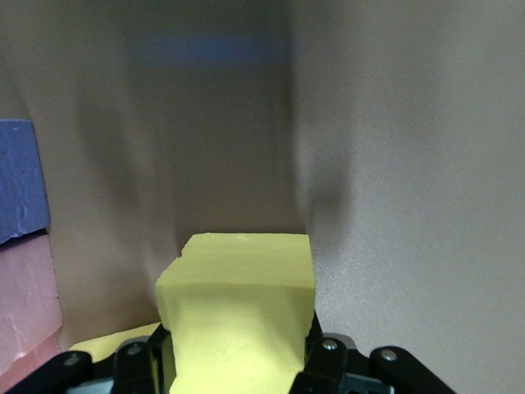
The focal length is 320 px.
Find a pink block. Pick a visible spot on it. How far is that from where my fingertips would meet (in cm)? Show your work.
Where the fingertips would meet: at (243, 313), depth ≈ 16.4 cm
Pink block: at (29, 307), depth ≈ 17.2 cm
Forward = object depth − fingertip depth = 17.2 − 16.4 = 0.8 cm
Right of the fingertips ≈ -11.7 cm
Down from the fingertips ≈ 0.0 cm
Distance = √(forward² + right² + down²) = √(0.8² + (-11.7)² + 0.0²) = 11.7 cm
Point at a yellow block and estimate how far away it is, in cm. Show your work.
Position in the image: (235, 299)
Edges: (160, 313), (312, 313)
Span in pixels = 312 − 160 = 152 px
Physical span ≈ 5.8 cm
Distance from the camera = focal length × physical span ÷ span in pixels = 320 × 5.8 ÷ 152 = 12.2 cm
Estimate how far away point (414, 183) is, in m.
0.17
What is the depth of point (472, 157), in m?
0.17
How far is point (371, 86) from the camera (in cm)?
16.3
